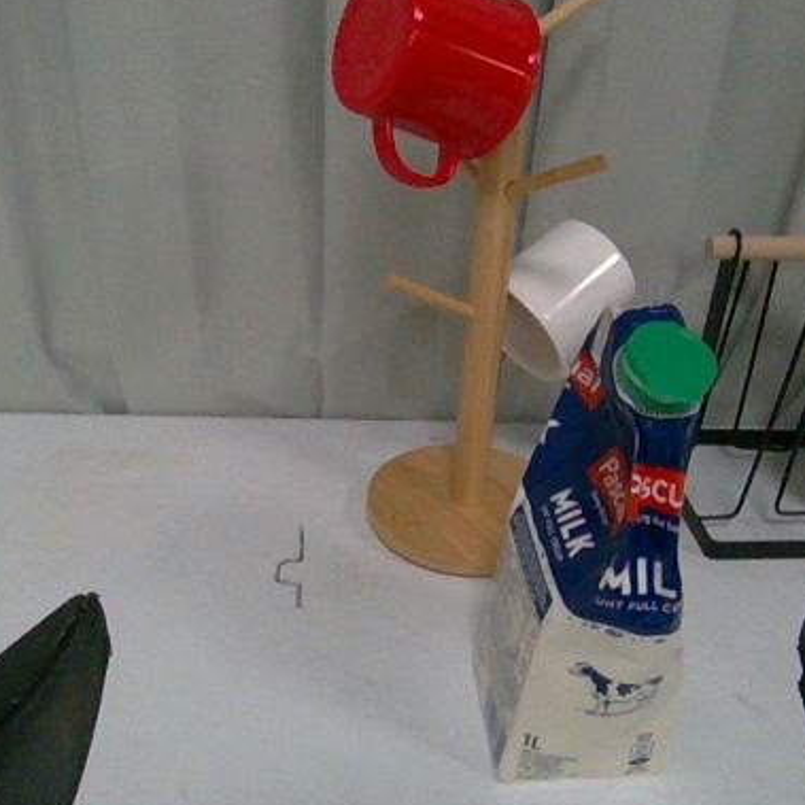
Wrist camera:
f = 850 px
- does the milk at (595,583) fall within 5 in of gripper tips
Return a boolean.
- False
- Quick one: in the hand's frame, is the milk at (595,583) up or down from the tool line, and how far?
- Down by 5.3 in
